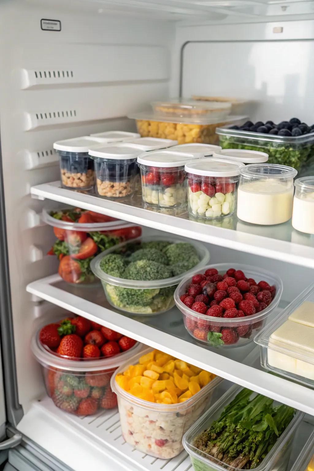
* **length of the white container lid at pixel column 165, row 158:** 8.1 cm
* **width (the rectangular plastic container at pixel column 158, row 417):** 11.8 cm
* **the yellow diced fruit container at pixel column 160, row 400 span across:** 14.4 cm
